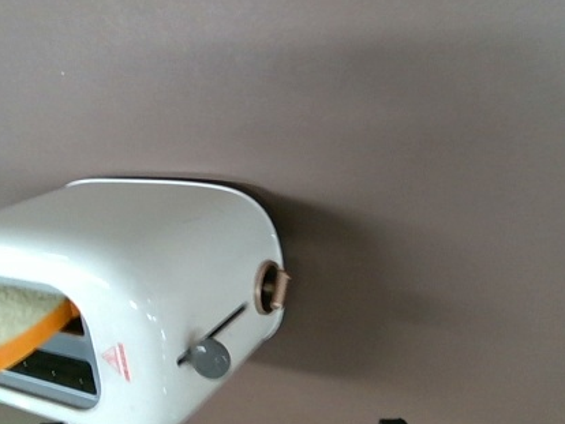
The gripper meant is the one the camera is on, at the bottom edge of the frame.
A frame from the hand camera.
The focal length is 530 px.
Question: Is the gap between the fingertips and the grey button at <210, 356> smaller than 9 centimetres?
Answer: no

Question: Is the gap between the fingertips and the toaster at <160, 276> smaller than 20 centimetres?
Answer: yes

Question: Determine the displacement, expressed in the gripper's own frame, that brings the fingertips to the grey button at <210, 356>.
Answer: 1.9 centimetres to the left, 3.0 centimetres down, 13.1 centimetres forward

